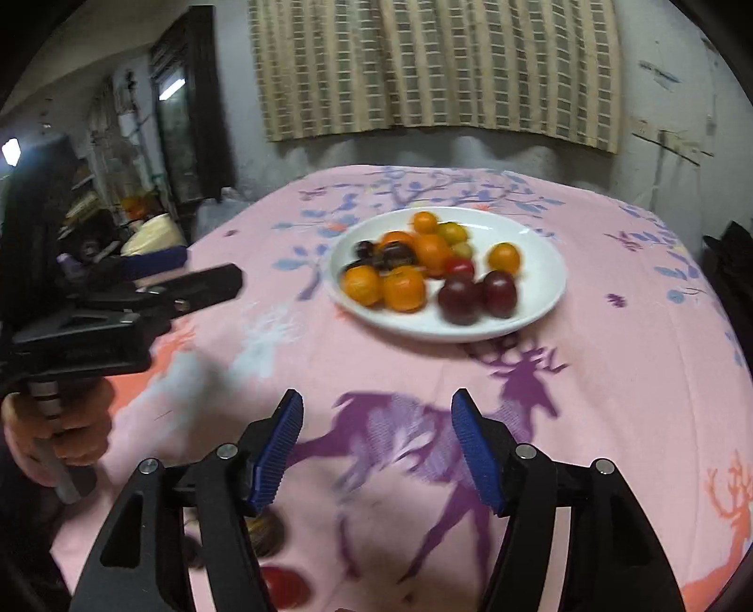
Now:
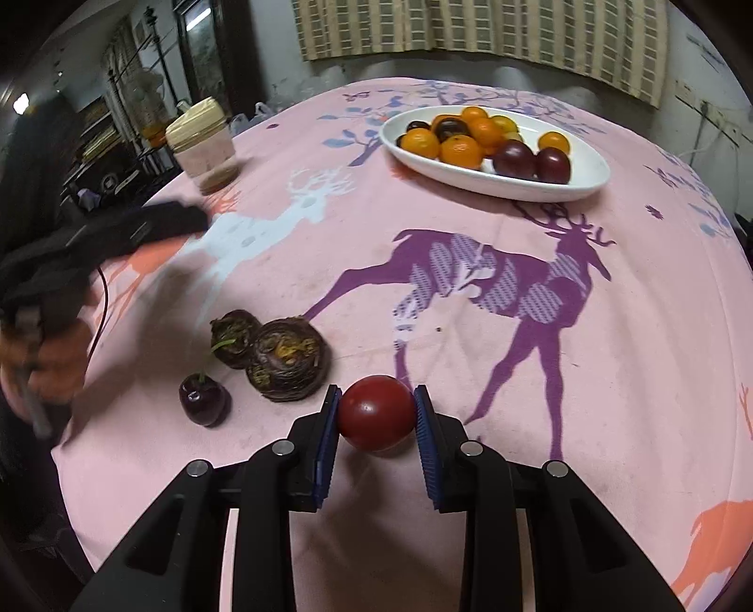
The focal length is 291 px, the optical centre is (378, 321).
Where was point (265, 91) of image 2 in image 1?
[234, 173]
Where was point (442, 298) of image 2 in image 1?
[379, 472]
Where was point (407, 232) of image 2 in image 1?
[348, 396]
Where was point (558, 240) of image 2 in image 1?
[503, 382]
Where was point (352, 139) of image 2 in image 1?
[304, 258]
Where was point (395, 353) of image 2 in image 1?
[337, 526]
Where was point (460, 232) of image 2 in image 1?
[400, 390]
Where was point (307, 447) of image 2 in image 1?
on the gripper
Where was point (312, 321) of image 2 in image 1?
hidden
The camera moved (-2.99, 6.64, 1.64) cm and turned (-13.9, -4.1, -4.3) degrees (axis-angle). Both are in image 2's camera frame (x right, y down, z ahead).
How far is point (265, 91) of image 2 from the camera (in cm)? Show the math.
In image 1: (234, 173)
Lens distortion: too large to triangulate
Depth ≈ 117.0 cm
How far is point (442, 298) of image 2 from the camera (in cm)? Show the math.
In image 1: (379, 472)
Lens distortion: too large to triangulate
Depth ≈ 16.9 cm
